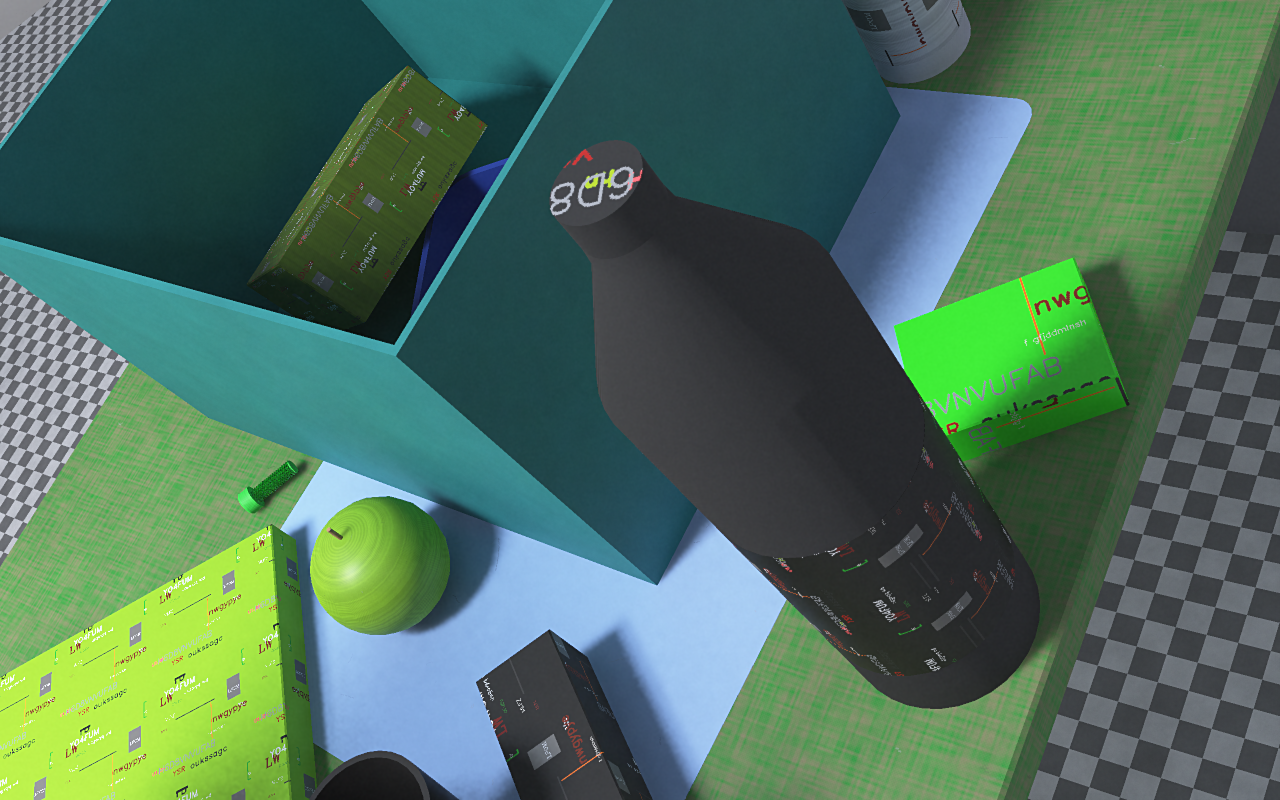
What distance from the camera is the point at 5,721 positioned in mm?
849

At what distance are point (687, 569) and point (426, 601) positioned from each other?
0.14m

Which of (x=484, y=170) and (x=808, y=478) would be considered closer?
(x=808, y=478)

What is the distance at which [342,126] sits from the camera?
977mm

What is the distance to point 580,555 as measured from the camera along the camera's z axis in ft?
2.39

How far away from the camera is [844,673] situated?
24.61 inches

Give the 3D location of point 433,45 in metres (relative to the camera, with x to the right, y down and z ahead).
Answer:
(-0.145, -0.248, 0.976)

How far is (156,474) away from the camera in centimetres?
94.4

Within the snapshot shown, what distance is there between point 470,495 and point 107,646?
27.6 cm

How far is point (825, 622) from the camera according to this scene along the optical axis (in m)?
0.54

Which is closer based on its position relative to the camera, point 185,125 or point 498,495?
point 498,495

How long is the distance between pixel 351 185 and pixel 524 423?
0.30 m

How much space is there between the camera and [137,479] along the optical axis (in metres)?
0.95

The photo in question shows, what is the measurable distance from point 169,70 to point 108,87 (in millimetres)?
43

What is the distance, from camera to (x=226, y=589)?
2.673 ft

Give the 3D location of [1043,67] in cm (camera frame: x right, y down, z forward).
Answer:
(21.7, -17.9, 75.1)

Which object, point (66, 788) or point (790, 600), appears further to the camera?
point (66, 788)

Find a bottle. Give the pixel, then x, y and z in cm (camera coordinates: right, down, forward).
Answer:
(796,431), at (4.8, 1.0, 42.6)
